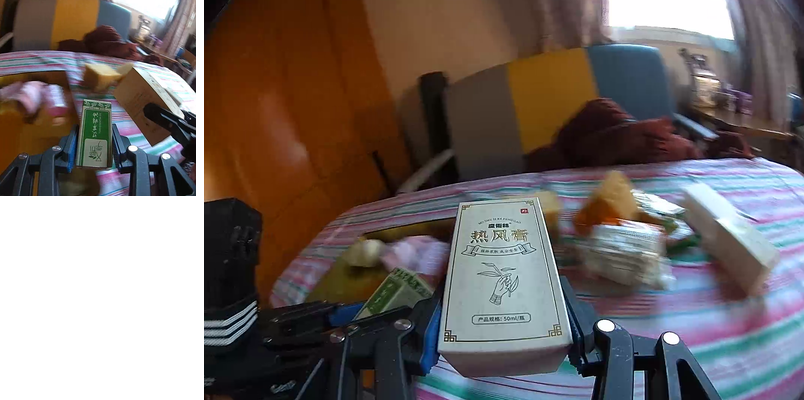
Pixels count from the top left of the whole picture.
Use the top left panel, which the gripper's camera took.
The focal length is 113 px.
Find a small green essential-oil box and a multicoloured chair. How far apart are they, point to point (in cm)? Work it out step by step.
Small green essential-oil box: pixel (95, 132), depth ≈ 9.7 cm
Multicoloured chair: pixel (69, 21), depth ≈ 77.0 cm
Offset in the image plane ≈ 68.4 cm
Depth offset = 77.0 - 9.7 = 67.3 cm
Distance = √(offset in the image plane² + depth offset²) = √(68.4² + 67.3²) = 96.0 cm
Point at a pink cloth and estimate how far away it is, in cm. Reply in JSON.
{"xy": [30, 93], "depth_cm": 19.1}
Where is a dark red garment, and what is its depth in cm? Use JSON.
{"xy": [109, 41], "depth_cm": 49.4}
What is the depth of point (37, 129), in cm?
19.7
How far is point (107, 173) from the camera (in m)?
0.167
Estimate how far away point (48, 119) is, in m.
0.220
